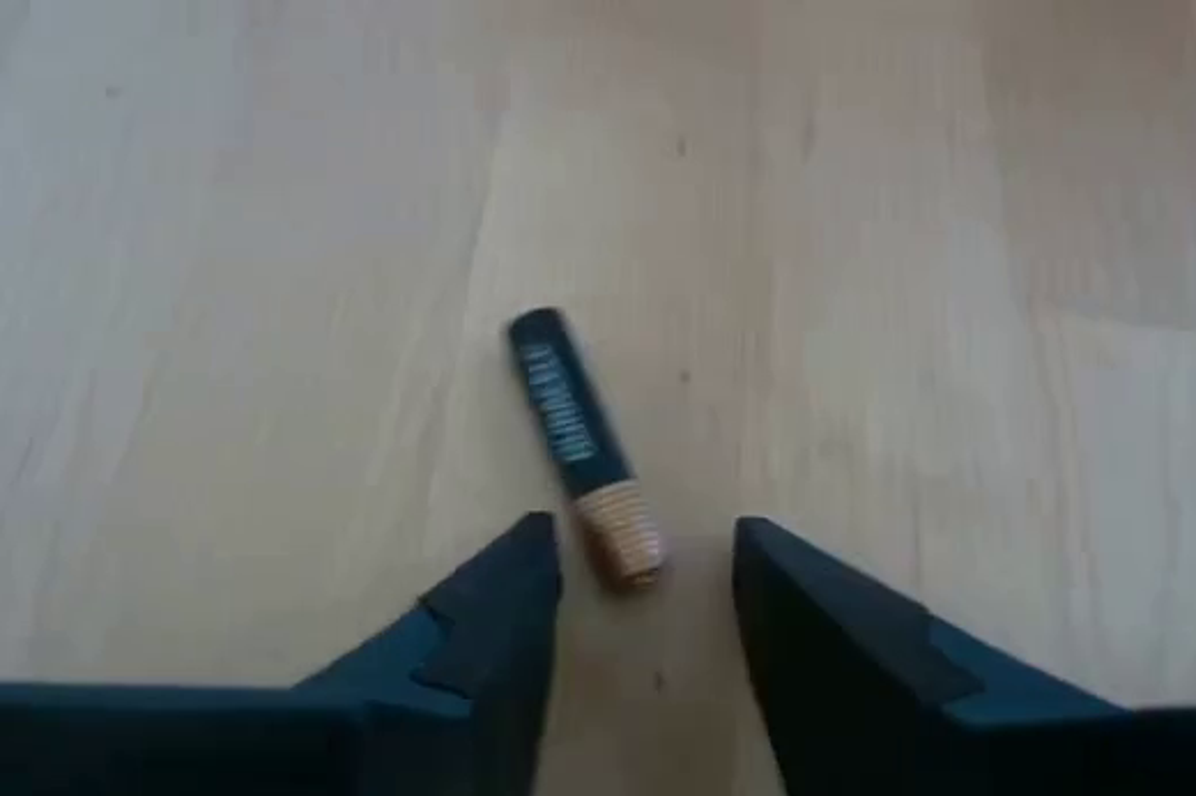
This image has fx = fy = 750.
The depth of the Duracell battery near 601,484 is 9 centimetres.
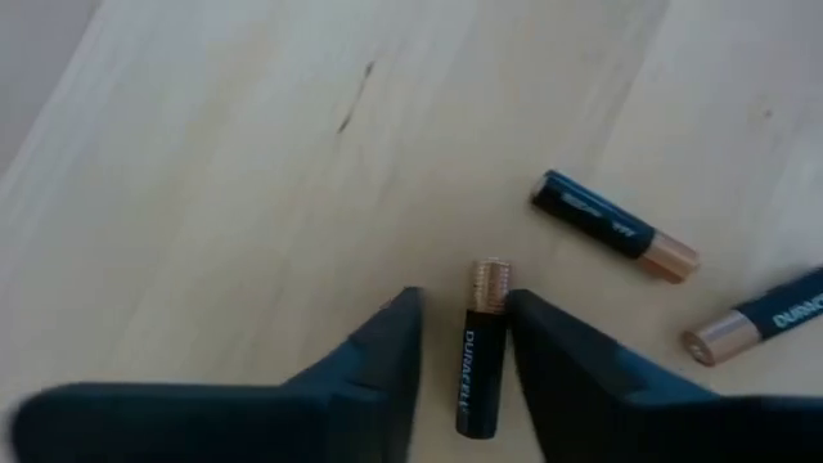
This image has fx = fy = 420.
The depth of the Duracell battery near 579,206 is 9 centimetres.
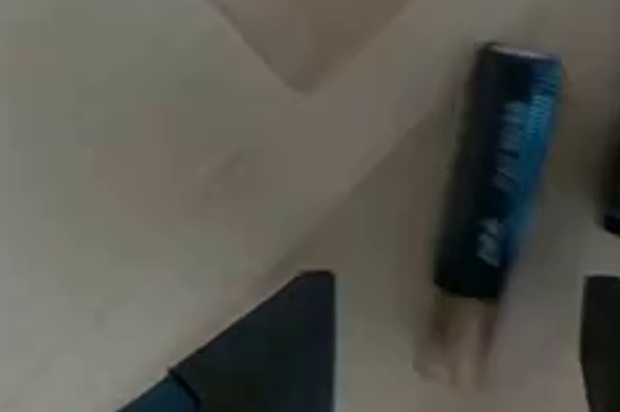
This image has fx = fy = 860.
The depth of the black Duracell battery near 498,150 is 10 centimetres.
